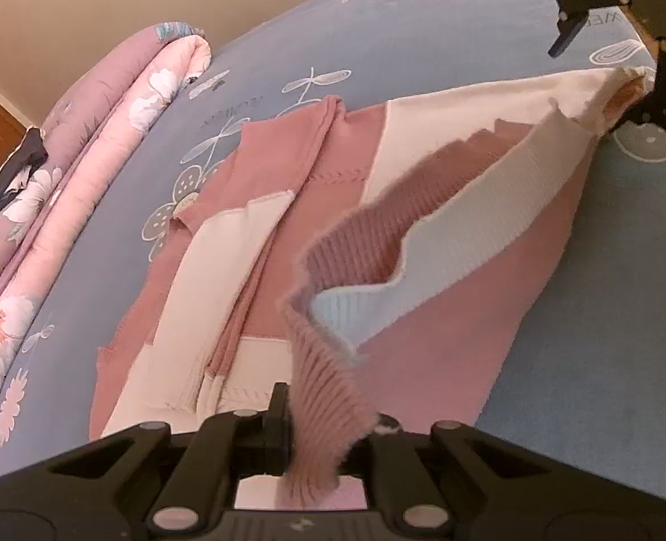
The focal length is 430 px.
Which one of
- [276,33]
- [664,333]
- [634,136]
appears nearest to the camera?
[664,333]

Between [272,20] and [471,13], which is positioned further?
[272,20]

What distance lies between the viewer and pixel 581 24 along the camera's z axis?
23.0 cm

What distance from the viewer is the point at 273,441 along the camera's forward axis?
0.321 feet

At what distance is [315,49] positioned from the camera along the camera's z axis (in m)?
0.679

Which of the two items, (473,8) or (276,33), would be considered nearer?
(473,8)

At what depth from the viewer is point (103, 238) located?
0.695m

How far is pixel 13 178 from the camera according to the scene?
0.679 meters

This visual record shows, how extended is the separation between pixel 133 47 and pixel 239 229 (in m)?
0.854

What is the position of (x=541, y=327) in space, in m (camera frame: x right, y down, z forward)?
(0.128, 0.033, 0.238)

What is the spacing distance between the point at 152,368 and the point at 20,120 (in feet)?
10.333

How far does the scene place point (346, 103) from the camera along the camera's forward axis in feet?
1.672

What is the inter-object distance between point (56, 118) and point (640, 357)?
3.711 ft

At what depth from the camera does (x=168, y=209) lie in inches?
23.91

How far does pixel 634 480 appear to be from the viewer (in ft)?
0.527

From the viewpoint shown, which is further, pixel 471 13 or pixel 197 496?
pixel 471 13

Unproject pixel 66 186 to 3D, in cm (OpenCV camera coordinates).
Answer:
(-56.8, -19.0, 77.7)

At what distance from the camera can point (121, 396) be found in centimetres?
37.2

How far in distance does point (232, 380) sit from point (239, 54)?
0.863 metres

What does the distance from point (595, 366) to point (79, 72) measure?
2697 millimetres

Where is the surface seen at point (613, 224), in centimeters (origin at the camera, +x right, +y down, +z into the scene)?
(19.4, -3.4, 24.7)

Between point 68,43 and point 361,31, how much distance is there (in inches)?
82.23

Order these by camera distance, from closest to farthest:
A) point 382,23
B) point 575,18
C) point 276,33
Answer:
point 575,18
point 382,23
point 276,33
